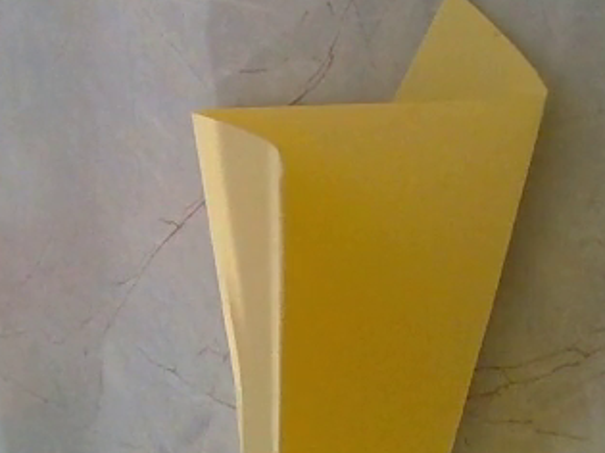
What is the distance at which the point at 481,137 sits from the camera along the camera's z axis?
9.0 centimetres

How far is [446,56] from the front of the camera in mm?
99

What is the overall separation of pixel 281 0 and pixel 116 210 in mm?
79

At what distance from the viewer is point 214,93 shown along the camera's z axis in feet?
0.455

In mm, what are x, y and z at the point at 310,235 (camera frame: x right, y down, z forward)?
(1, 1, 99)

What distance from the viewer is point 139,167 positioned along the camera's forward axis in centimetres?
16.6

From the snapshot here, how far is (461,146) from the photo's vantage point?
0.091 m

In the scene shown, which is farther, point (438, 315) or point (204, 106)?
point (204, 106)

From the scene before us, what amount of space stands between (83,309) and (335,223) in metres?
0.131

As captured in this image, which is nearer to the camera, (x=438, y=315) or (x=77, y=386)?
(x=438, y=315)

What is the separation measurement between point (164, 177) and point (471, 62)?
0.267 ft

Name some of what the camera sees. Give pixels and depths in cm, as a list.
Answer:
- yellow paper (365,290): 10.0 cm

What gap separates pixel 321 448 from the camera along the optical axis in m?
0.111

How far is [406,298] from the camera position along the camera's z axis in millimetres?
99

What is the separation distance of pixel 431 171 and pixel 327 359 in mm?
31

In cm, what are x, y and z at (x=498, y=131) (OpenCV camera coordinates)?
(2.3, -1.1, 9.0)

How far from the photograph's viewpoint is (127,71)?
6.26 inches
